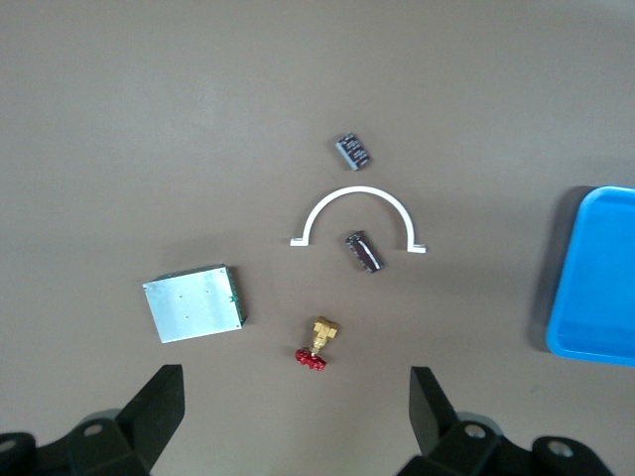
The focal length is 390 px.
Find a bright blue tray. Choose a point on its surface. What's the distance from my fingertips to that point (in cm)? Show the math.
Where the fingertips would meet: at (296, 387), depth ~ 16.4 cm
Bright blue tray: at (591, 324), depth ~ 60.0 cm
Forward = object depth - fingertip depth = 60.0 - 16.4 = 43.6 cm
Right of the fingertips ~ 43.7 cm
Down from the fingertips ~ 6.8 cm
Distance = sqrt(forward**2 + right**2 + down**2) = sqrt(43.6**2 + 43.7**2 + 6.8**2) = 62.1 cm
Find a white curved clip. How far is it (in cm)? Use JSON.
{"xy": [360, 188], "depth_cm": 55.1}
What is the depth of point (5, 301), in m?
0.620
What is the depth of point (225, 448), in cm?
66.5
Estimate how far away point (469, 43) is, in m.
0.526
